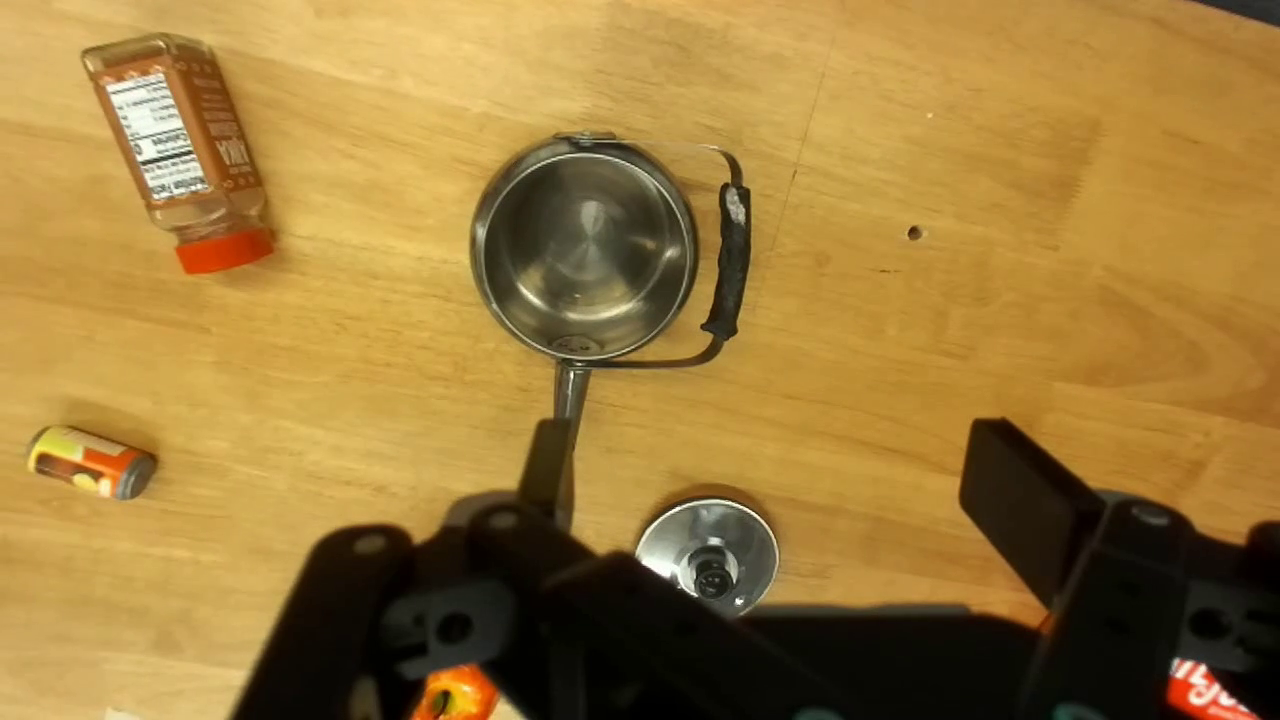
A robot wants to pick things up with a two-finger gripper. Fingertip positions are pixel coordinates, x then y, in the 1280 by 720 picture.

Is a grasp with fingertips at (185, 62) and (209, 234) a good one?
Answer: No

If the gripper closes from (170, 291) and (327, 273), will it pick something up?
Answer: No

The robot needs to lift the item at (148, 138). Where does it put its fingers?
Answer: [[116, 167], [279, 135]]

